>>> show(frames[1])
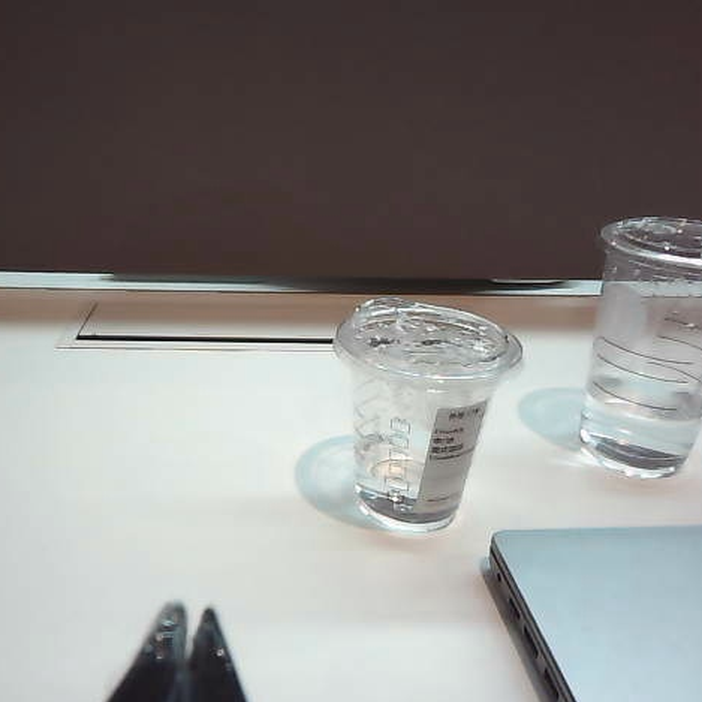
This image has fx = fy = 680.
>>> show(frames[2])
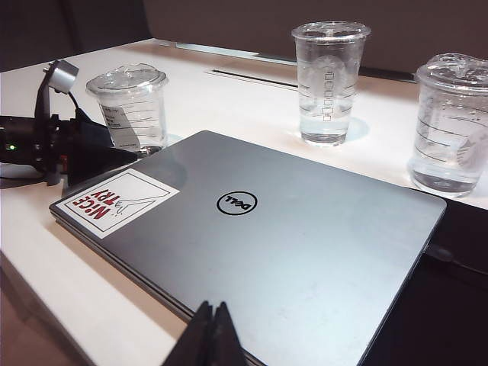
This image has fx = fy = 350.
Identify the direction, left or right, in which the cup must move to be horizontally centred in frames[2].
Left.
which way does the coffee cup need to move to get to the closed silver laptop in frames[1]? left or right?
Right.
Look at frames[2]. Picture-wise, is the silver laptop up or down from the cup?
Down.
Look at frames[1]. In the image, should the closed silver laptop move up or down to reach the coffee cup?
Up.
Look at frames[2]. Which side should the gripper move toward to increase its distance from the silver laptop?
Left.
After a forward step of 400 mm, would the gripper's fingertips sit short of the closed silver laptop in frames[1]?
No.
